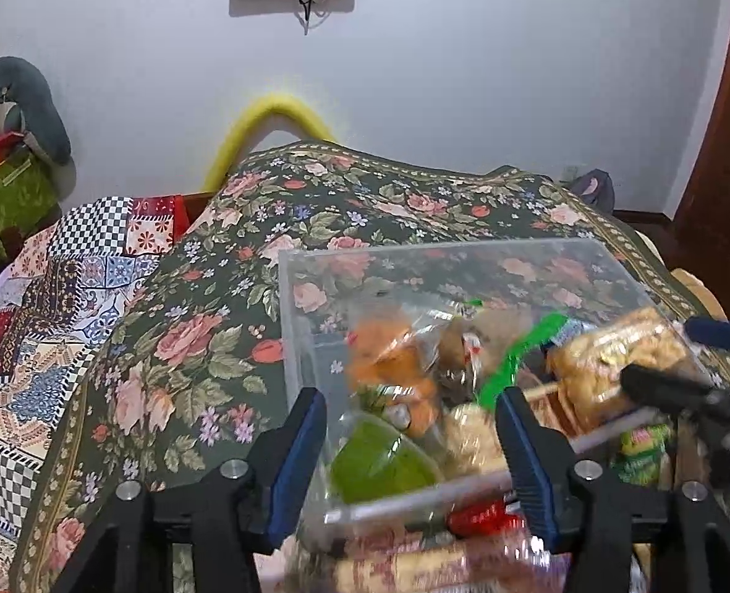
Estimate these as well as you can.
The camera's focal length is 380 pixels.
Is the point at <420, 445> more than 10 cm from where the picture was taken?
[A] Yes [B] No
A
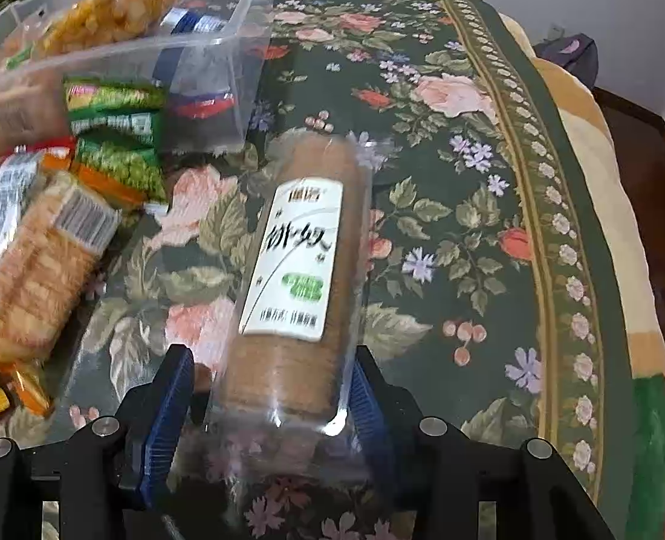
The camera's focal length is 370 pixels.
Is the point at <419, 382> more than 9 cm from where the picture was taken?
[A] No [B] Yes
B
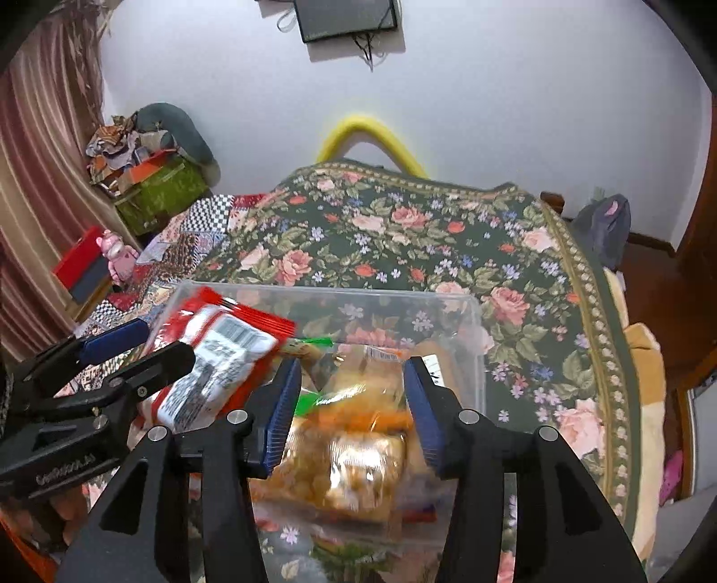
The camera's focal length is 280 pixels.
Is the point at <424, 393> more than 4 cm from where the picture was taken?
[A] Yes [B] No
A
